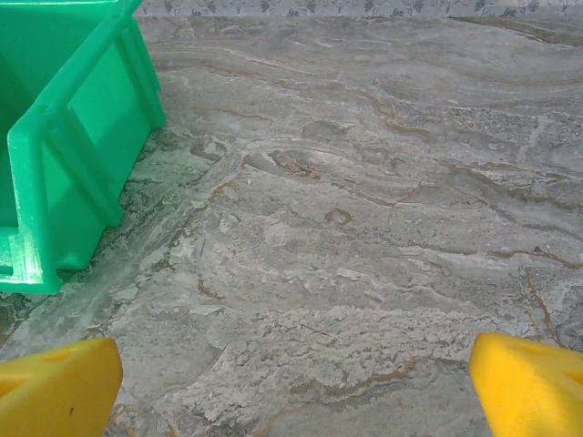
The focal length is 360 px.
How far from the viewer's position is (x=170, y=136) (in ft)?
0.84

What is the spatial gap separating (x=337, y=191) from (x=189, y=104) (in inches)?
5.78

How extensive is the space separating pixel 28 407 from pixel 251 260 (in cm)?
12.6

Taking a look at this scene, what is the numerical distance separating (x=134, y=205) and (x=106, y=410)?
148 millimetres

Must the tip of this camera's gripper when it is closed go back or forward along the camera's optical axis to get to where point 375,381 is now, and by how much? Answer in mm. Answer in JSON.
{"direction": "forward", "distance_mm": 53}

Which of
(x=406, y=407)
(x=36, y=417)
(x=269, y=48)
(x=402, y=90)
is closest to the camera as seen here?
(x=36, y=417)

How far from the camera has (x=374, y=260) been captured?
0.597 feet

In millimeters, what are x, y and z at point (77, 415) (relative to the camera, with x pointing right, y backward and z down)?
(-47, -77, 43)

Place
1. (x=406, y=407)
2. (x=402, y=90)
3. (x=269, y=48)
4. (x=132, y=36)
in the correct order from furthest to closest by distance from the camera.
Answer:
1. (x=269, y=48)
2. (x=402, y=90)
3. (x=132, y=36)
4. (x=406, y=407)

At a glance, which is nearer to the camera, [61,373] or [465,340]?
[61,373]

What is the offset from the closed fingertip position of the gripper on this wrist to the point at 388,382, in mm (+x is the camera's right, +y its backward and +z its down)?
(38, -52, 32)

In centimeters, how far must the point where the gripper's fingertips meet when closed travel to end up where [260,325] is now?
7.4

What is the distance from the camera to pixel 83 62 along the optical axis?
0.557 ft

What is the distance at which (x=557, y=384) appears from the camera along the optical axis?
0.214 ft

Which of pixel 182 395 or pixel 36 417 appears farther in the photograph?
pixel 182 395

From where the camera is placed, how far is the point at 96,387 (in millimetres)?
83

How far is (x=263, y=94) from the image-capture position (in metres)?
0.28

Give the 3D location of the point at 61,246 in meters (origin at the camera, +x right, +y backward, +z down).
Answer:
(-0.108, -0.165, 0.013)

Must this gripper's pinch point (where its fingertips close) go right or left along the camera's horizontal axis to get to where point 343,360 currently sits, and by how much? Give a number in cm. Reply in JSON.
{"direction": "right", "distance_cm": 2.1}

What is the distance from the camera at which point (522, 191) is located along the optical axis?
0.20m

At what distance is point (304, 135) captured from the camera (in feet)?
0.81

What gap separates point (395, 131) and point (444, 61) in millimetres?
106

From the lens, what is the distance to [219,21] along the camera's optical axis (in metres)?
0.37

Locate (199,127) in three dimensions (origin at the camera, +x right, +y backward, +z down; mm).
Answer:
(-68, -260, -67)

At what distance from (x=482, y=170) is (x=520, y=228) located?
0.04 metres

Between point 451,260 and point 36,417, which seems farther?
point 451,260

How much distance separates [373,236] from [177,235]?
0.11 m
